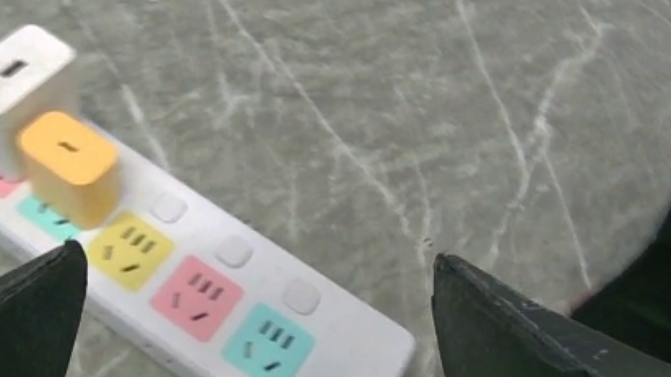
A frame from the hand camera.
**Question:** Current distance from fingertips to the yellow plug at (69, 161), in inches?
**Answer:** 6.6in

